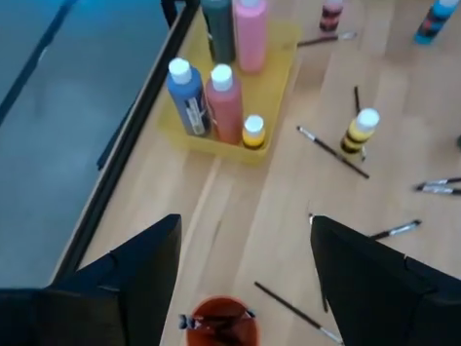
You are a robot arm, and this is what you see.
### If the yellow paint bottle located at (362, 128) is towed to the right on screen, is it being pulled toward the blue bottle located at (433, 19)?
yes

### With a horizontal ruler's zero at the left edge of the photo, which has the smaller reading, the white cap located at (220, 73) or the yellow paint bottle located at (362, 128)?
the white cap

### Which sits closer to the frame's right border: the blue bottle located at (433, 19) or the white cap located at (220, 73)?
the blue bottle

